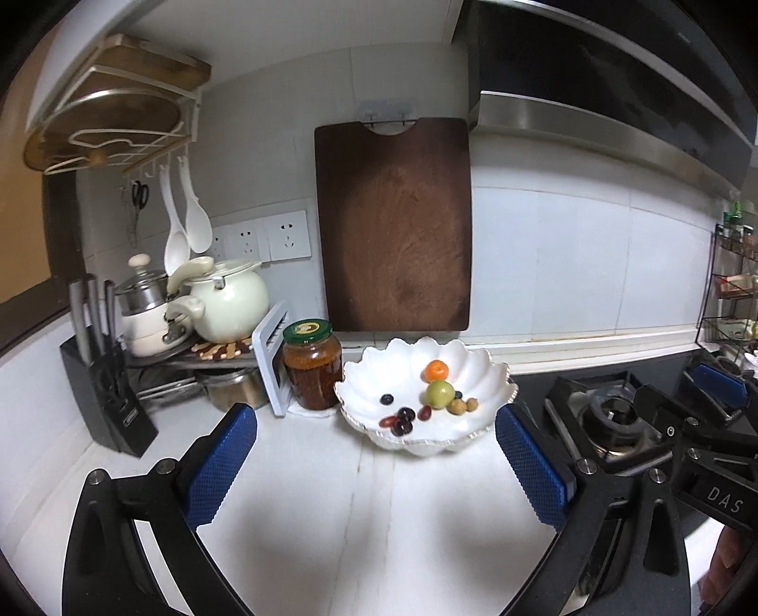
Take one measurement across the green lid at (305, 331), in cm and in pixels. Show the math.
Actual span: about 7.9 cm
Edge pixels: (284, 336), (331, 326)
Span in the image = sqrt((331 - 284)^2 + (336 - 326)^2) = 48 px
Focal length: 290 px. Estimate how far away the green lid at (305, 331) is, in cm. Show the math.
Depth = focal length * actual span / span in the image = 290 * 7.9 / 48 = 47.7 cm
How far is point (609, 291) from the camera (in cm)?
50.1
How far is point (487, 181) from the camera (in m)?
0.454
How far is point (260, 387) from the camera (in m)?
0.493
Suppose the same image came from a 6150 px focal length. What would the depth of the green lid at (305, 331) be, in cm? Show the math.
Depth = focal length * actual span / span in the image = 6150 * 7.9 / 48 = 1012.2 cm
